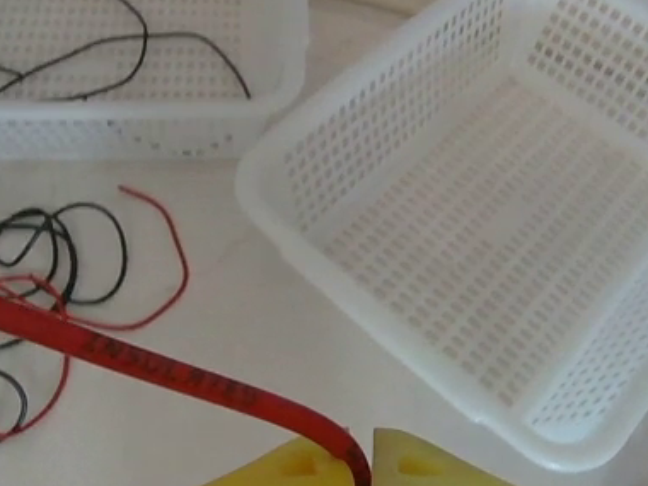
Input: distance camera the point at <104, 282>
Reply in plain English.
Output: Looks like 47.2 cm.
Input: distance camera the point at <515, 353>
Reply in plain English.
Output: Looks like 45.7 cm.
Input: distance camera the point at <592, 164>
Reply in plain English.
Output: Looks like 53.9 cm.
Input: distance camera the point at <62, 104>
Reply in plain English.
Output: Looks like 41.3 cm.
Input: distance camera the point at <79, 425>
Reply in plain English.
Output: Looks like 42.5 cm.
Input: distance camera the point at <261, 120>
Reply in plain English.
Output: Looks like 46.9 cm.
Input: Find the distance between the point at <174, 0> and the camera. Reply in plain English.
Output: It's roughly 59.7 cm from the lens.
